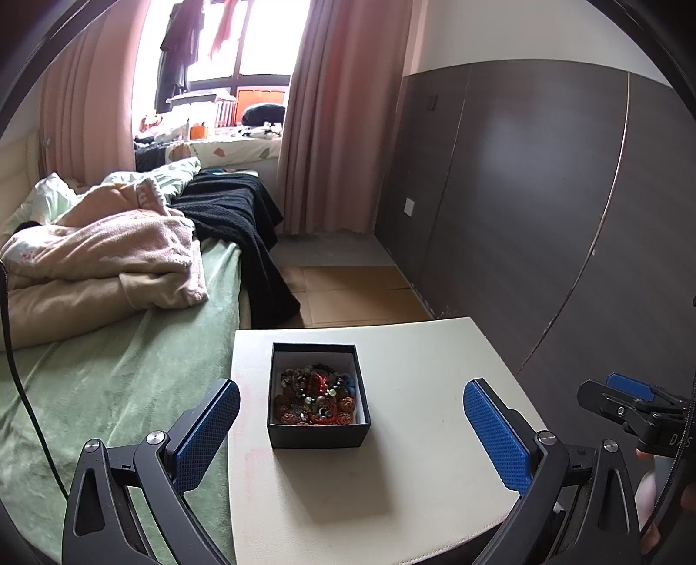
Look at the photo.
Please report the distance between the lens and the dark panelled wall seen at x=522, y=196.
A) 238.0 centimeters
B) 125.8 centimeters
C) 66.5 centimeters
C
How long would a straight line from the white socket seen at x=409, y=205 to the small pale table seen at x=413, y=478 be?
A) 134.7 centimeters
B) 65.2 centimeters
A
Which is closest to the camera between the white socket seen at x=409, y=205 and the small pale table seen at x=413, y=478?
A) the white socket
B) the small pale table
B
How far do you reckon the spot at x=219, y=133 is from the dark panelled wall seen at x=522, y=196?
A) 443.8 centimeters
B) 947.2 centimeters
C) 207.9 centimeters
C
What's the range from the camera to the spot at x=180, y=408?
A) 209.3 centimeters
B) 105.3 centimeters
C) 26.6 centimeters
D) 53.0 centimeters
C
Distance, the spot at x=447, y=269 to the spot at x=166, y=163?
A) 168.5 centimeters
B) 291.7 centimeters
A
